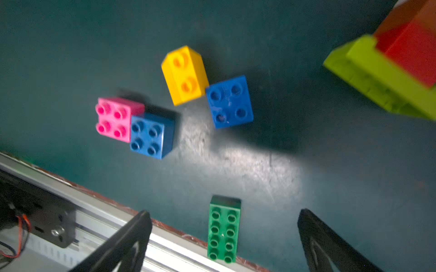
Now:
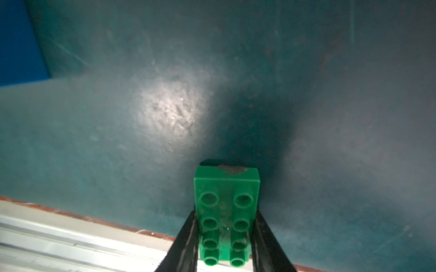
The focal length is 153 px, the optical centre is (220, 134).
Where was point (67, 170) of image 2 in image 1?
[157, 191]
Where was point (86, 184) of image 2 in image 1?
[164, 200]
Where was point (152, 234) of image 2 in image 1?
[192, 239]
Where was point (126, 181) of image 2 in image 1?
[187, 202]
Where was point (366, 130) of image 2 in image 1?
[312, 193]
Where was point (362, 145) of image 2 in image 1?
[312, 200]
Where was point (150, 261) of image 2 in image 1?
[185, 258]
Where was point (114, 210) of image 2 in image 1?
[174, 218]
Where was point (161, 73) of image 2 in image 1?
[219, 155]
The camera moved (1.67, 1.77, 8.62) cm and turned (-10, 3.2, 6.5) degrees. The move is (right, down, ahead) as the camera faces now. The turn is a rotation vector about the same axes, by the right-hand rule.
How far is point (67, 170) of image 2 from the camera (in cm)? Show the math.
In image 1: (157, 191)
Lens distortion: small
Without the rotation = (157, 191) rotated by (10, -3.2, -6.5) degrees = (156, 170)
Shift in x = 156 - 67 = 89 px
Pixels from centre = 156 - 220 = -64 px
Depth = (focal length · move right - pixels from centre · move ahead) / shift = (153 · 1.67 - (-64) · 8.62) / 89 = (255.51 - (-551.68)) / 89 = 807.19 / 89 = 9.1 cm
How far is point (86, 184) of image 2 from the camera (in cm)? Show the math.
In image 1: (164, 200)
Lens distortion: small
Without the rotation = (164, 200) rotated by (10, -3.2, -6.5) degrees = (164, 177)
Shift in x = 164 - 86 = 78 px
Pixels from centre = 164 - 220 = -56 px
Depth = (focal length · move right - pixels from centre · move ahead) / shift = (153 · 1.67 - (-56) · 8.62) / 78 = (255.51 - (-482.72)) / 78 = 738.23 / 78 = 9.5 cm
